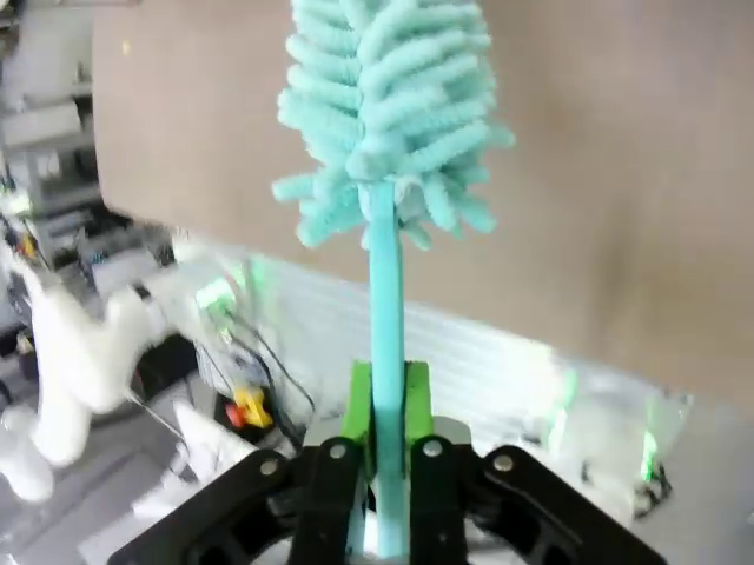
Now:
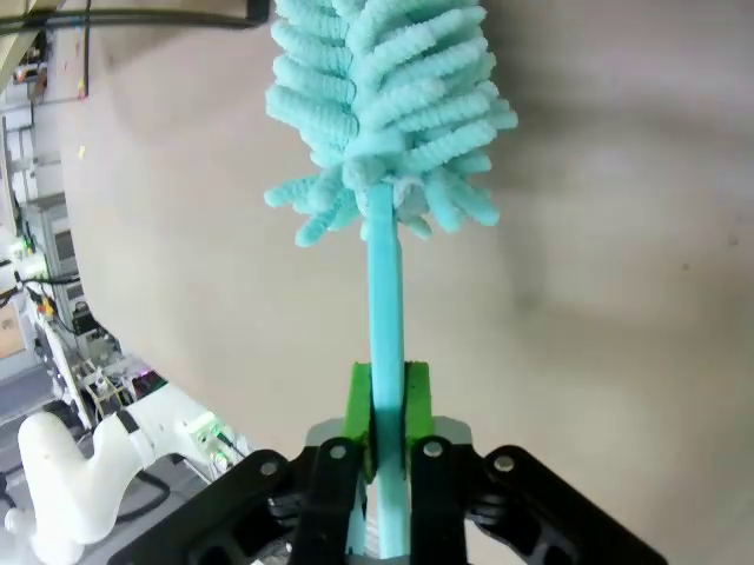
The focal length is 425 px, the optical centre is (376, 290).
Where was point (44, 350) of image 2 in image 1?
[18, 294]
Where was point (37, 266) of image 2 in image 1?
[19, 202]
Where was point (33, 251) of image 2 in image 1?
[14, 190]
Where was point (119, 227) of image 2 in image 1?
[168, 103]
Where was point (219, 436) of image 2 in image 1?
[225, 313]
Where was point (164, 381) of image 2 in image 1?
hidden
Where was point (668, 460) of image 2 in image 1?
[595, 184]
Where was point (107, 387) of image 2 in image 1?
hidden
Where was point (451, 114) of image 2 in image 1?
moved
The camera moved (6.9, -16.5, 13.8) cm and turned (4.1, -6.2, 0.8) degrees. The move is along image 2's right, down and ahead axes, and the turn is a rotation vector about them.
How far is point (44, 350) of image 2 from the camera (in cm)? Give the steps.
Same point in image 1: (18, 294)
Lens distortion: too large to triangulate
Depth ≈ 206.3 cm
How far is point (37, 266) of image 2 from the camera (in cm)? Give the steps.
Same point in image 1: (19, 202)
Lens distortion: too large to triangulate
Depth ≈ 154.1 cm
